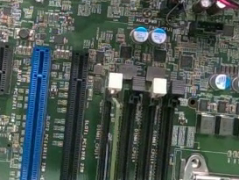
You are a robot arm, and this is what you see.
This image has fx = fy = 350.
(1) Tell me how far into the scene the point at (186, 165) sits, measured from the camera. Measure in mm.
Solution: 191
(2) how far is it the point at (98, 104) to the point at (58, 0)
Measure in mm.
Solution: 60
(3) what's the real distance the point at (186, 165) to the point at (109, 39)
Measure in mm.
Solution: 80
(4) Where along the depth axis is the point at (98, 104), counting from the camera, in mm?
Solution: 186
(5) So how far away from us is the point at (109, 39) in this picture, in mm?
Solution: 187
(6) Looking at this photo, what's the depth of the point at (58, 0), in mm?
Solution: 183
